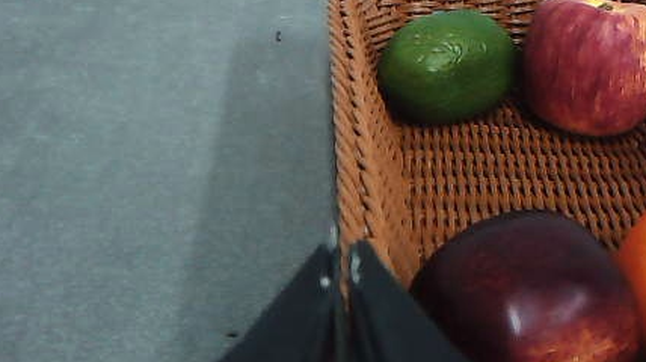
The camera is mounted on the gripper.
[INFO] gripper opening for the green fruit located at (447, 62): 7.1 cm
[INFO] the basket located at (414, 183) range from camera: 32.4 cm
